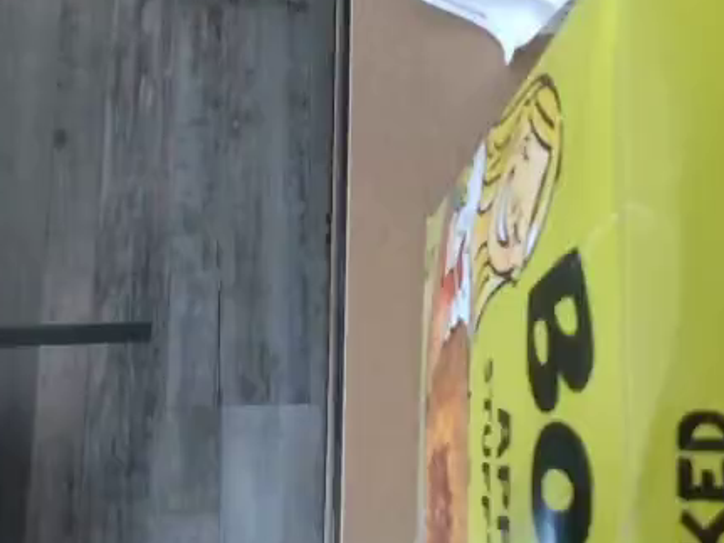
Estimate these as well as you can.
(1) Tell me whether pixel <220, 437> is closer to the camera than the green box @ <709, 343>. (Y/N)
Solution: N
(2) Quick sanity check: pixel <194, 51> more than 0.5 meters out from the camera? (Y/N)
Solution: Y
(3) Please report the distance between the lens and pixel <247, 179>. Measure in m.
Solution: 1.030
